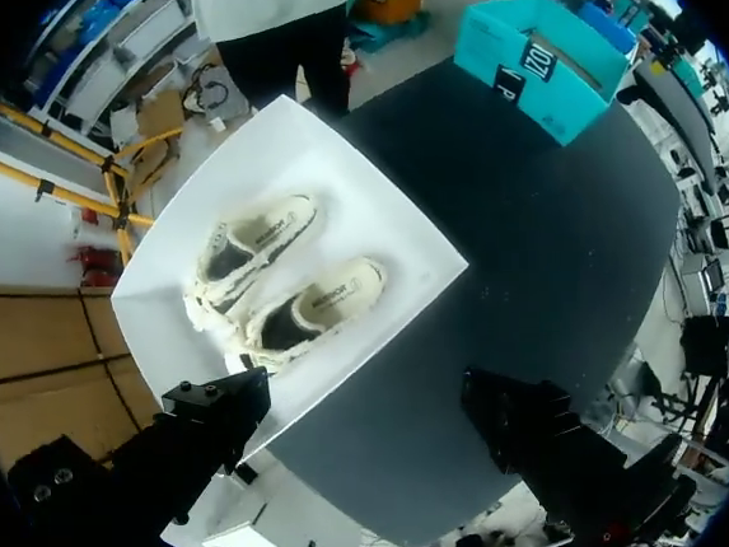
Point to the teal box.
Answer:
(541, 61)

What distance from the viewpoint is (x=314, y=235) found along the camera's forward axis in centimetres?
38.3

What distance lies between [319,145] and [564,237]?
1.356ft

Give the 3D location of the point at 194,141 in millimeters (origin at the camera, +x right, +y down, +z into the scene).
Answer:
(-1049, -818, 1260)

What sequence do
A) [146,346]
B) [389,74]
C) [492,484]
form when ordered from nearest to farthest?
[146,346]
[492,484]
[389,74]

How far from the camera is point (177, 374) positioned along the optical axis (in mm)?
303

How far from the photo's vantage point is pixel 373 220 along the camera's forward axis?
14.97 inches

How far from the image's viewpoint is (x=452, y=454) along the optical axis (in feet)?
1.089

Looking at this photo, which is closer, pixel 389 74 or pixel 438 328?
pixel 438 328

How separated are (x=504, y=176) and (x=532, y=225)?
92 mm

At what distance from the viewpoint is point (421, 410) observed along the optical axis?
1.134 feet

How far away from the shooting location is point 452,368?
349 millimetres

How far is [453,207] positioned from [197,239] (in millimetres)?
401

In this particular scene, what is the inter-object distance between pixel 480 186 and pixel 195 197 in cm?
41.5

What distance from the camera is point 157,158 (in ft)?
3.931

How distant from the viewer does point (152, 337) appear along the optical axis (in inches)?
12.02

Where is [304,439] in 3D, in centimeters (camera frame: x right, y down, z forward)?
(-9.5, 25.9, 35.4)

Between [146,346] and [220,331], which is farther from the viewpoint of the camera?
[220,331]
